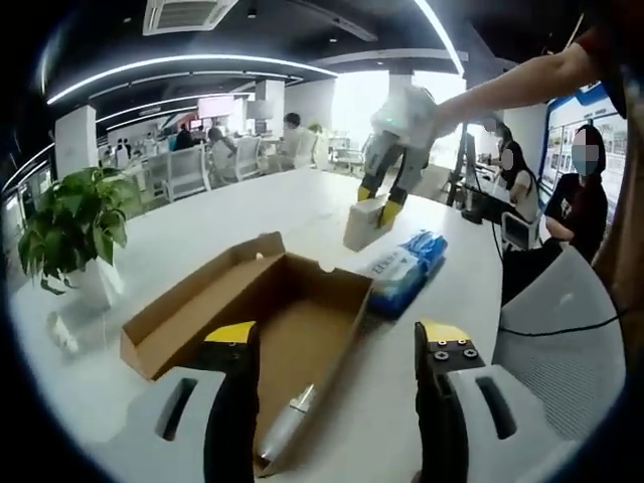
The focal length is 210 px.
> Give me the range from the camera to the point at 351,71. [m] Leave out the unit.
4.3
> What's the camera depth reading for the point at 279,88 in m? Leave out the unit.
5.2
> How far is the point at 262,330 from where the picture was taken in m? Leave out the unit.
0.3
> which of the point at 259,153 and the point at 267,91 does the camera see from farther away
point at 267,91
